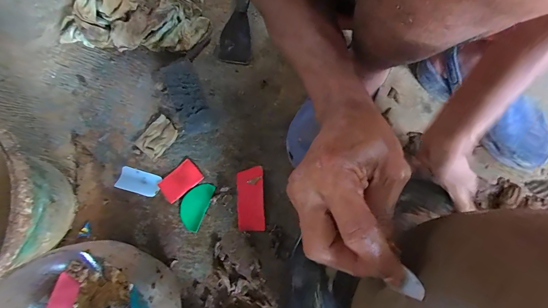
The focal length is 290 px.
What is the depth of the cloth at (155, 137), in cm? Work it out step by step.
Endpoints: (170, 121), (142, 152)
Physical size ≈ 7.9 cm
Apparent size = √((170 − 142)² + (152 − 121)²) = 42 px
Depth = focal length × physical size ÷ apparent size = 290 × 7.9 ÷ 42 = 54.5 cm
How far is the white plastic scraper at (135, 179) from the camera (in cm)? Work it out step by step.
Endpoints: (119, 177), (159, 189)
Physical size ≈ 7.6 cm
Apparent size = √((159 − 119)² + (189 − 177)²) = 42 px
Depth = focal length × physical size ÷ apparent size = 290 × 7.6 ÷ 42 = 52.5 cm
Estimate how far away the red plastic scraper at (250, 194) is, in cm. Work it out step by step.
Endpoints: (249, 168), (252, 231)
Physical size ≈ 11.1 cm
Apparent size = √((252 − 249)² + (231 − 168)²) = 63 px
Depth = focal length × physical size ÷ apparent size = 290 × 11.1 ÷ 63 = 51.1 cm
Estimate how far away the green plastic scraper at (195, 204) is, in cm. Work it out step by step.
Endpoints: (209, 183), (188, 230)
Physical size ≈ 9.1 cm
Apparent size = √((209 − 188)² + (230 − 183)²) = 51 px
Depth = focal length × physical size ÷ apparent size = 290 × 9.1 ÷ 51 = 51.7 cm
